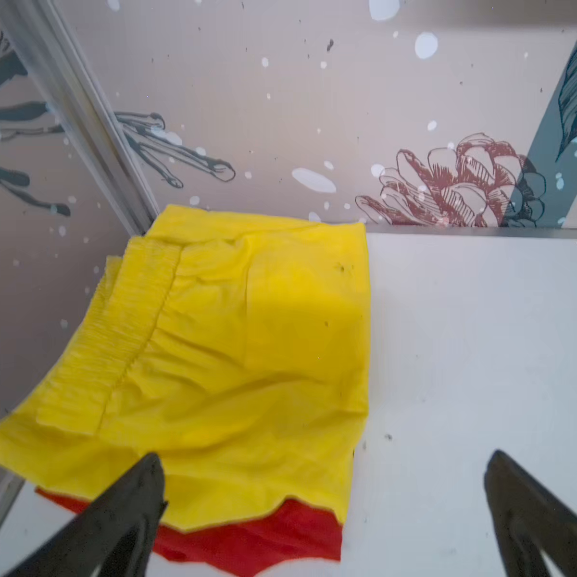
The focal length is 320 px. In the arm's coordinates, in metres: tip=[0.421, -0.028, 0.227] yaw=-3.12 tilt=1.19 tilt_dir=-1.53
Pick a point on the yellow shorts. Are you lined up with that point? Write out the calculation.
Yellow shorts: pixel (236, 349)
Where the gripper would land if lowered vertically: (326, 541)
Offset right in the picture: about -0.088 m
Offset up in the picture: about 0.144 m
Picture right, in the arm's axes = (cos(yaw), sin(yaw)) = (cos(-3.12), sin(-3.12)) = (-1.000, -0.022)
Picture up, in the arm's axes = (-sin(yaw), cos(yaw)) = (0.022, -1.000)
Move = offset right * picture right + offset up * picture up = -0.088 * (-1.000, -0.022) + 0.144 * (0.022, -1.000) = (0.091, -0.142) m
Goal = tip + move = (0.421, -0.028) + (0.091, -0.142) = (0.512, -0.170) m
Distance to move = sqrt(0.091^2 + (-0.142)^2) = 0.169 m
Lined up (within 0.02 m)? 0.169 >= 0.02, so no
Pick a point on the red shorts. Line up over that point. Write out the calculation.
Red shorts: pixel (262, 542)
Where the gripper would land if lowered vertically: (326, 541)
Offset right in the picture: about -0.048 m
Offset up in the picture: about 0.000 m
Picture right, in the arm's axes = (cos(yaw), sin(yaw)) = (cos(-3.12), sin(-3.12)) = (-1.000, -0.022)
Picture up, in the arm's axes = (-sin(yaw), cos(yaw)) = (0.022, -1.000)
Move = offset right * picture right + offset up * picture up = -0.048 * (-1.000, -0.022) + 0.000 * (0.022, -1.000) = (0.048, 0.001) m
Goal = tip + move = (0.421, -0.028) + (0.048, 0.001) = (0.469, -0.027) m
Distance to move = sqrt(0.048^2 + 0.001^2) = 0.048 m
Lined up before the move (within 0.02 m)? 0.048 >= 0.02, so no
